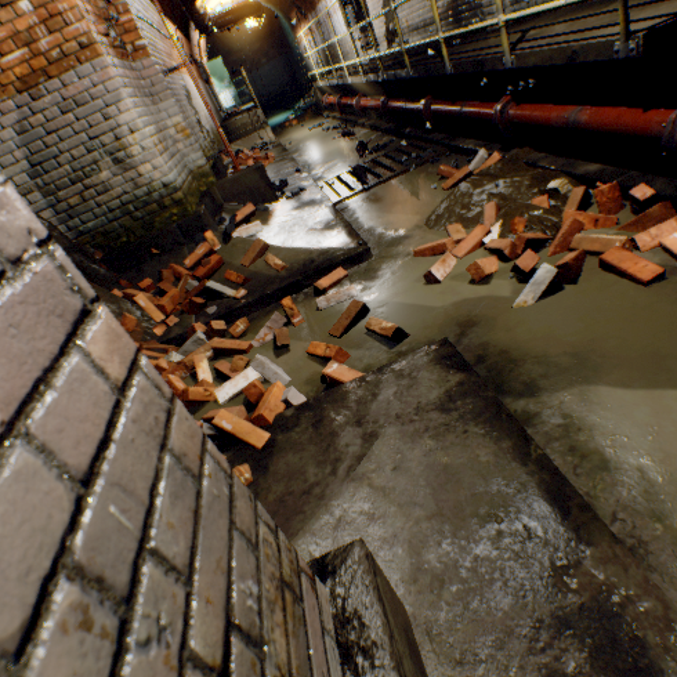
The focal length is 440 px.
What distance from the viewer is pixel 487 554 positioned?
1.39m

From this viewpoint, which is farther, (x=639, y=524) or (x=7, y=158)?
(x=7, y=158)

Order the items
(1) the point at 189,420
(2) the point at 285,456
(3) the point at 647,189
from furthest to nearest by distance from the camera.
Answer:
1. (3) the point at 647,189
2. (2) the point at 285,456
3. (1) the point at 189,420

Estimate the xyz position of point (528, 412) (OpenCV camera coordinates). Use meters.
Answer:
(0.84, 0.32, 1.95)

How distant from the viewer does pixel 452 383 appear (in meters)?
2.08

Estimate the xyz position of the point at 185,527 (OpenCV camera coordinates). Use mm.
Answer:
(-196, 242, 572)

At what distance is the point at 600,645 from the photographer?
1.12 metres

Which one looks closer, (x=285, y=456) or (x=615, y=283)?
(x=285, y=456)

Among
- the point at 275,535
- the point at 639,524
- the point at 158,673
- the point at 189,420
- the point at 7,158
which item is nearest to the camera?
the point at 158,673

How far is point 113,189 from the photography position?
454 cm

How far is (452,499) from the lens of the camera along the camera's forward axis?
1.59 metres

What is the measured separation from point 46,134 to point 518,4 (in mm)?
5587

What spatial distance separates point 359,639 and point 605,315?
78.7 inches

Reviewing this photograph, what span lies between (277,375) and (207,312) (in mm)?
1413

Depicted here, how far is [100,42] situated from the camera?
4.03m

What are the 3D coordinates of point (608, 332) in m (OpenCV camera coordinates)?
(1.31, -0.03, 2.14)

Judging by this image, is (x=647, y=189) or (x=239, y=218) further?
(x=239, y=218)

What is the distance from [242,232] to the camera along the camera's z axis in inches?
183

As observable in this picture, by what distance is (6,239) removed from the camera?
18.8 inches

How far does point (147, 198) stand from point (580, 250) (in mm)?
4113

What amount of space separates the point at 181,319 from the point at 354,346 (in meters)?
1.94

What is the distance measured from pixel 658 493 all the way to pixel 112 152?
5.00 metres

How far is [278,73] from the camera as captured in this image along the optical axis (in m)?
25.7
